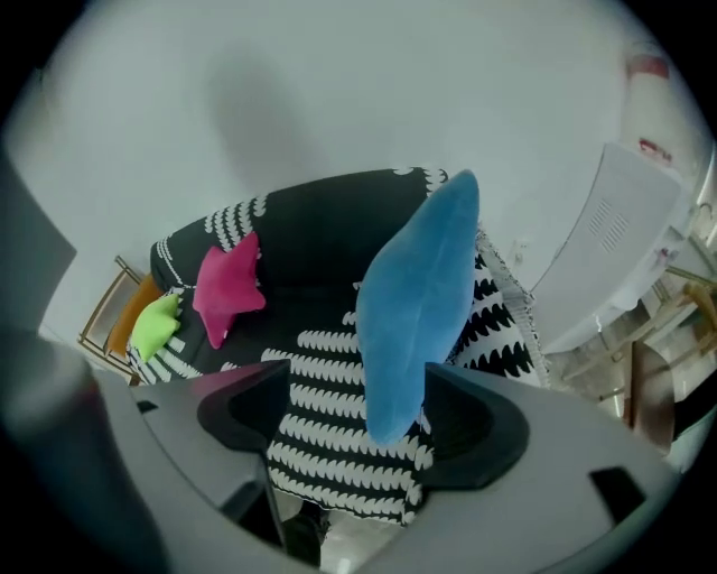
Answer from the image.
The distance from the camera to the point at (446, 154) comes out to 31.1 cm.
A string stretched from the point at (352, 154) to the point at (233, 216) would measure 40.6 cm.
Of the point at (323, 348) and the point at (233, 216), the more distant from the viewpoint is the point at (233, 216).
